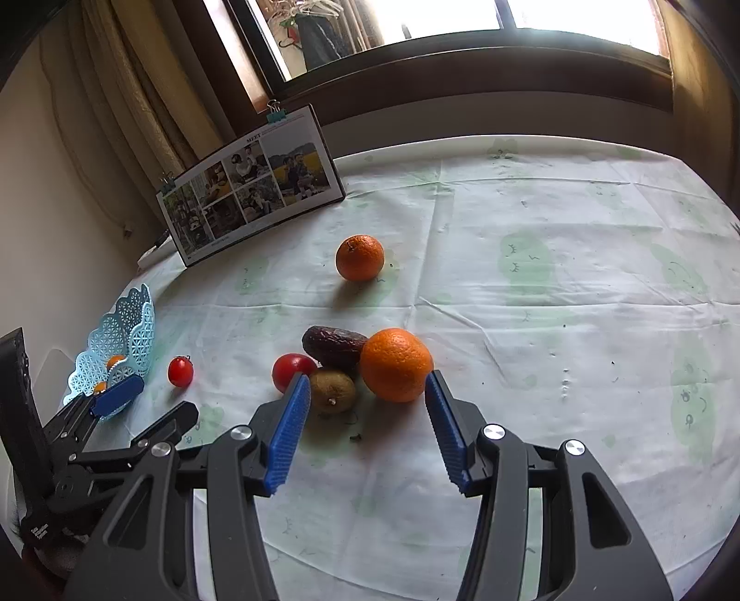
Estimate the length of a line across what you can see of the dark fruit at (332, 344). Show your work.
True size ≈ 2.2 cm
Endpoints: (327, 366), (337, 328)
Apparent size = sqrt((337 - 327)^2 + (366 - 328)^2) = 39 px
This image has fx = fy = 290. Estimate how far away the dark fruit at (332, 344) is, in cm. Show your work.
Depth = focal length * true size / apparent size = 290 * 2.2 / 39 = 16.4 cm
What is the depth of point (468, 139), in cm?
33.2
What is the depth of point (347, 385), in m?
0.150
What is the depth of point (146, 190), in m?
0.697
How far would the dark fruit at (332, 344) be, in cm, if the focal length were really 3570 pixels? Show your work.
Depth = focal length * true size / apparent size = 3570 * 2.2 / 39 = 201.4 cm
